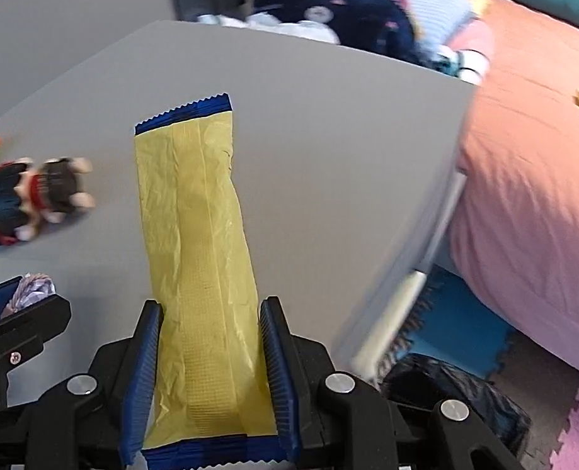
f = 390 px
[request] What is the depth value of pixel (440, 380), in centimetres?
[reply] 66.1
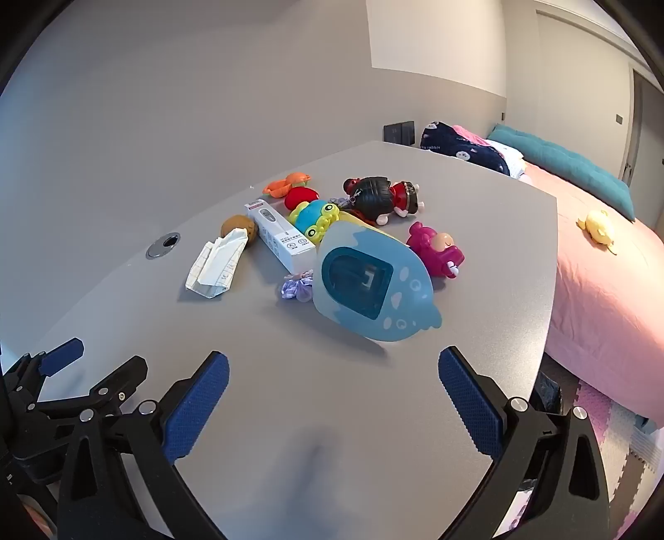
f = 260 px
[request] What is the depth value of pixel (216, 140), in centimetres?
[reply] 34.3
